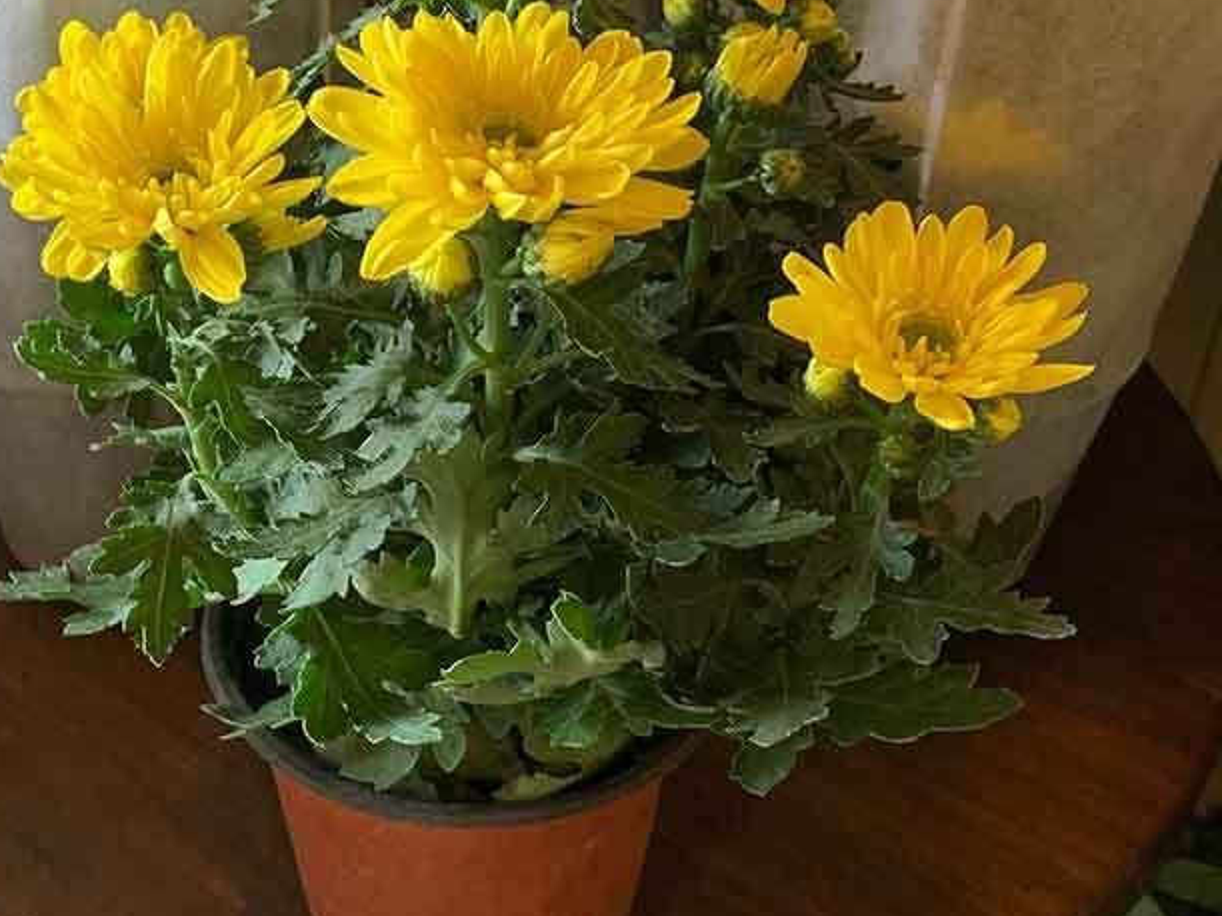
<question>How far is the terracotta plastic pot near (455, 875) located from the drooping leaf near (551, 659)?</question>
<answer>I'd say 102 millimetres.</answer>
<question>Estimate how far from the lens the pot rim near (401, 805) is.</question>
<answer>Its depth is about 710 millimetres.</answer>
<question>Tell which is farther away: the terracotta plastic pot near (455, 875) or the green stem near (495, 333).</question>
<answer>The terracotta plastic pot, by depth.</answer>
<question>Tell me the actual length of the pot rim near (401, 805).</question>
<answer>It's 118 millimetres long.</answer>
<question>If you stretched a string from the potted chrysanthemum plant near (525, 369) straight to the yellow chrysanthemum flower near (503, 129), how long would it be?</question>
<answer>Looks like 74 millimetres.</answer>
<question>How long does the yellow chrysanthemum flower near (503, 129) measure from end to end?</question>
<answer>That's around 79 millimetres.</answer>
